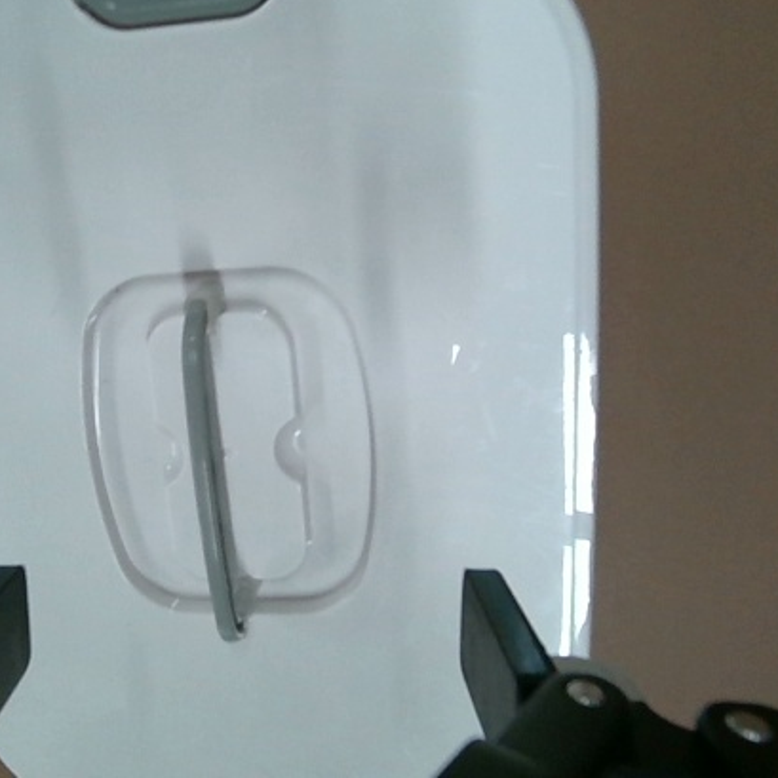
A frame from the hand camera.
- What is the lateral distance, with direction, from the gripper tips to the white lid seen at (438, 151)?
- Something like 2.1 inches right.
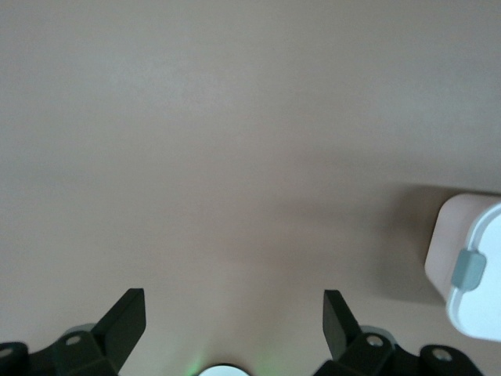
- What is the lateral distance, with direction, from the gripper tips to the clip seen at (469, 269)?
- Something like 13.2 inches right.
